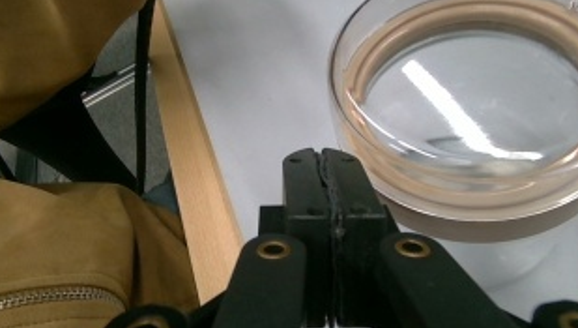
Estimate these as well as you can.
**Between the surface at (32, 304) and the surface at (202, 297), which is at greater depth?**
the surface at (202, 297)

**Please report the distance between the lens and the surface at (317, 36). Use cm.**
27.1 centimetres

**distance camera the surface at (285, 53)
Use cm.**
27.2 centimetres

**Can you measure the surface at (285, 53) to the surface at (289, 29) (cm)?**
2.3 centimetres

